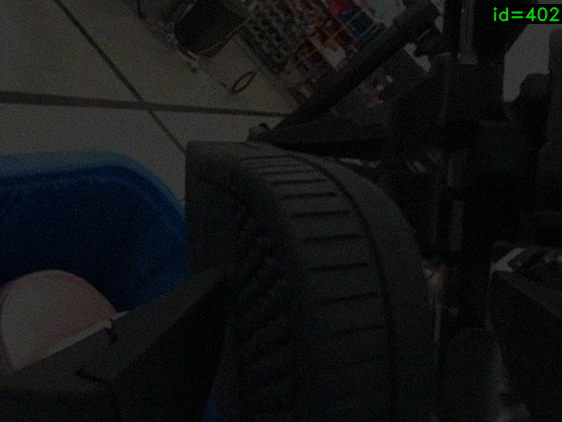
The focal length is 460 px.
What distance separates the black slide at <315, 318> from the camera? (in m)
0.080

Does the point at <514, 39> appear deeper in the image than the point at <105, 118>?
no

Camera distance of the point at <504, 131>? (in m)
0.149

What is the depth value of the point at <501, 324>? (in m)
0.097

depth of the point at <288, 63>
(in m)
5.460

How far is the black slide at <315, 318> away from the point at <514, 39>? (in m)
0.144

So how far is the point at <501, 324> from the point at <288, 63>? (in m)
5.650

